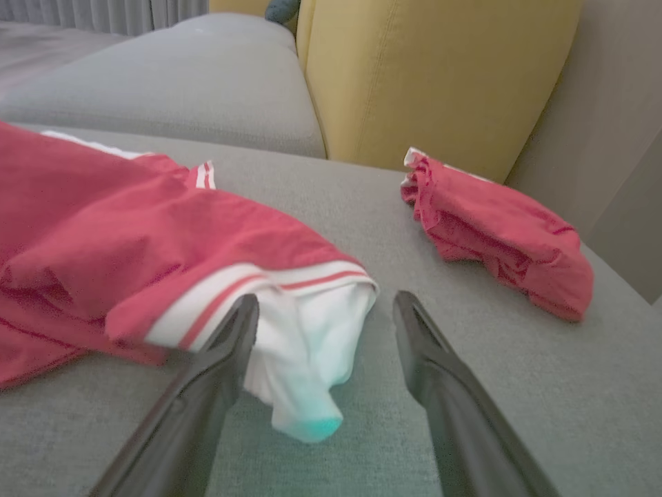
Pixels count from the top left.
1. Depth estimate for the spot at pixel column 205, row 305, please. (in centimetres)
11.7 centimetres
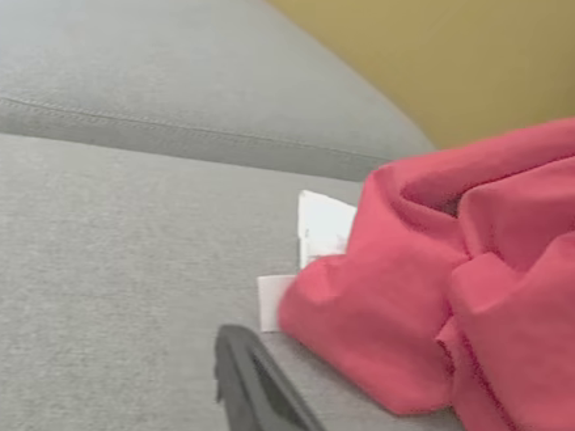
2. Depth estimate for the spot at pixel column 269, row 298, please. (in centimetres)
30.3 centimetres
